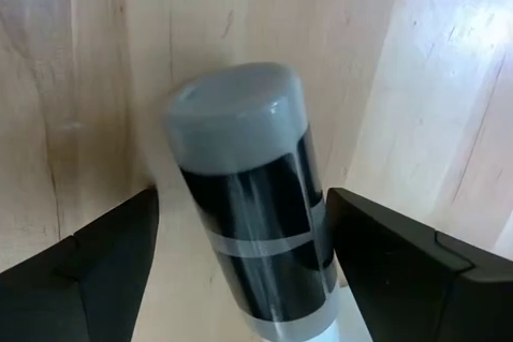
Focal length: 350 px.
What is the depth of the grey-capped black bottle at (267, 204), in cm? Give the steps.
Actual span ≈ 3.1 cm
Edges: (200, 218), (322, 193)
Span in pixels = √((322 − 200)² + (218 − 193)²) = 125 px
Depth = focal length × actual span / span in pixels = 350 × 3.1 / 125 = 8.7 cm
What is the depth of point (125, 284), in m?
0.079
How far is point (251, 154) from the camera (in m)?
0.074
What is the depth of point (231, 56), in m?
0.094
